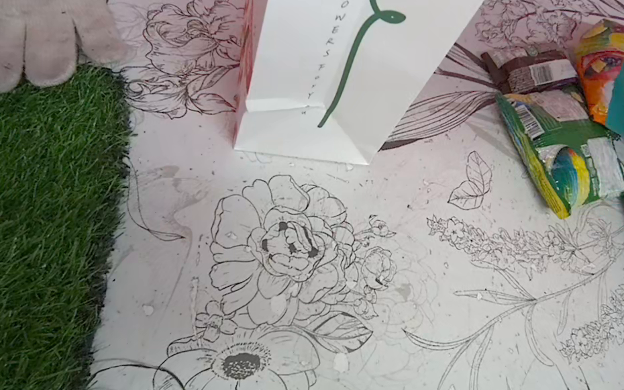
[request] Length of the straight line joining pixel (25, 103) and pixel (139, 374)? (Unit: centimetres) A rough figure will do.
[reply] 17 cm.
[request] which of pixel (460, 262) and pixel (25, 103) does the camera see from farther away
[reply] Pixel (460, 262).
[request] In this image, which is closer: pixel (139, 374) or pixel (352, 231)?
[reply] Pixel (139, 374).
[request] delta depth pixel (612, 160) vs pixel (463, 288)? (Unit: centimetres) A rough figure will do.
[reply] 8 cm.
[request] Tell me the distance from the viewpoint to pixel (204, 312). (Unit: centimetres) A rough figure will do.
[reply] 31 cm.
[request] If you measured straight from pixel (463, 288) to pixel (612, 160) with a ruler, what would you get? (Unit: centimetres) A rough figure will do.
[reply] 24 cm.
